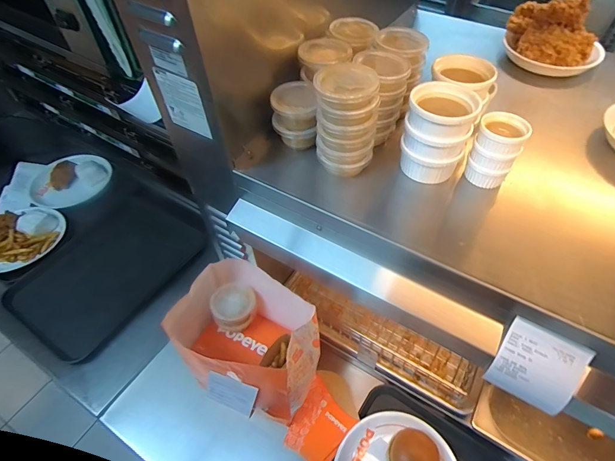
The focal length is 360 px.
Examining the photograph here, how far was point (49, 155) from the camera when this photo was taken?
3.910ft

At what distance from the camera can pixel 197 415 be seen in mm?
720

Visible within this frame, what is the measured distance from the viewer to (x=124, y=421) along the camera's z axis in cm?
71.5

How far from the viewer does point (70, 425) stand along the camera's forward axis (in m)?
1.395

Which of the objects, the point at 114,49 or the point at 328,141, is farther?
the point at 114,49

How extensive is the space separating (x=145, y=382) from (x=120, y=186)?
2.005 feet

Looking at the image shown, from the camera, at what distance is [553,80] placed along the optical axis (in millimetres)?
620

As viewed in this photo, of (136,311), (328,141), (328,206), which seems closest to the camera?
(328,141)

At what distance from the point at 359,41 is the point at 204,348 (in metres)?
0.551

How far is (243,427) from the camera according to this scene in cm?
70.0

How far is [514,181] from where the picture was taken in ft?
1.528

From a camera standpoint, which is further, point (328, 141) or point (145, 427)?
point (145, 427)

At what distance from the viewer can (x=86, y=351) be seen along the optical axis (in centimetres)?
78.0

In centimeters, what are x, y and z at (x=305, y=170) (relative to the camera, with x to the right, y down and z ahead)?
(0.0, -8.7, 51.8)

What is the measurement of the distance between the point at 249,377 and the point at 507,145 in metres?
0.456

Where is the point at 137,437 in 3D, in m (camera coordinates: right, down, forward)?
(-0.317, 0.392, 0.701)

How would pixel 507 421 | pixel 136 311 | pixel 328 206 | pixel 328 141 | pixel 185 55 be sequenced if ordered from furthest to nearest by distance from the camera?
1. pixel 136 311
2. pixel 507 421
3. pixel 328 206
4. pixel 328 141
5. pixel 185 55

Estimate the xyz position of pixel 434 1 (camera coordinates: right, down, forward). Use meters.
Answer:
(0.644, -1.154, 1.757)

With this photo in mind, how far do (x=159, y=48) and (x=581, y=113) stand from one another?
633 mm

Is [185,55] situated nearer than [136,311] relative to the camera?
Yes

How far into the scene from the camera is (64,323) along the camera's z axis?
81.1 cm

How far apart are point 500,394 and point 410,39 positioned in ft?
2.140

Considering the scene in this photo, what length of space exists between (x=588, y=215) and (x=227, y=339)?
56.6cm
